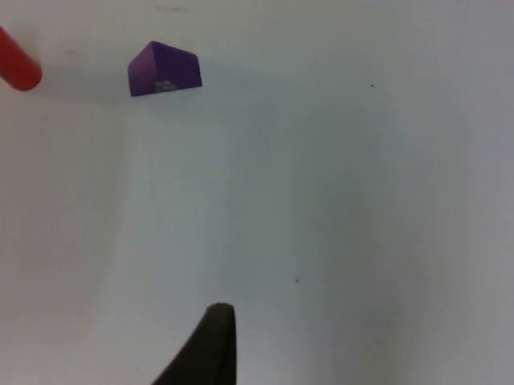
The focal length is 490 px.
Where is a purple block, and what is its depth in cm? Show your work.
Position in the image: (163, 68)
Edge pixels: (128, 71), (198, 61)
Apparent size = √((198 − 128)² + (71 − 61)²) = 71 px
Actual size ≈ 5.8 cm
Distance from the camera = focal length × actual size ÷ apparent size = 490 × 5.8 ÷ 71 = 40.0 cm
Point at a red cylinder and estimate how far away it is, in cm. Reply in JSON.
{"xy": [20, 71], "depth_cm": 38.5}
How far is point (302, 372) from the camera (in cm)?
34.1
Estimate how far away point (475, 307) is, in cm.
34.6
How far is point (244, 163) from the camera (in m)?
0.382
